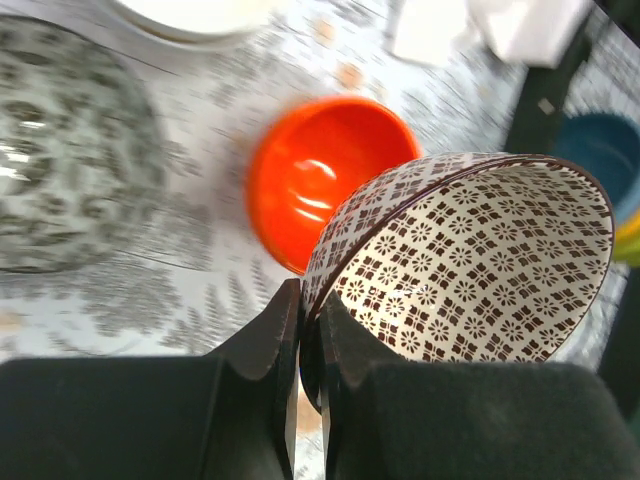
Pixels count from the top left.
Q1. what is distance of pixel [72, 281] to the camera
[meters] Return JSON.
A1. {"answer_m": 0.243}

Q2. How far does the camera sit from pixel [409, 339]? [meters] Return JSON.
A2. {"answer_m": 0.177}

Q3. Which is the more faraway one, pixel [289, 17] or pixel [256, 439]? Return JSON.
A3. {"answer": "pixel [289, 17]"}

Q4. pixel [275, 238] vs pixel [465, 82], which is further away
Return JSON.
A4. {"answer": "pixel [465, 82]"}

Q5. what depth is pixel [172, 147] at
[meters] Return JSON.
A5. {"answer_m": 0.258}

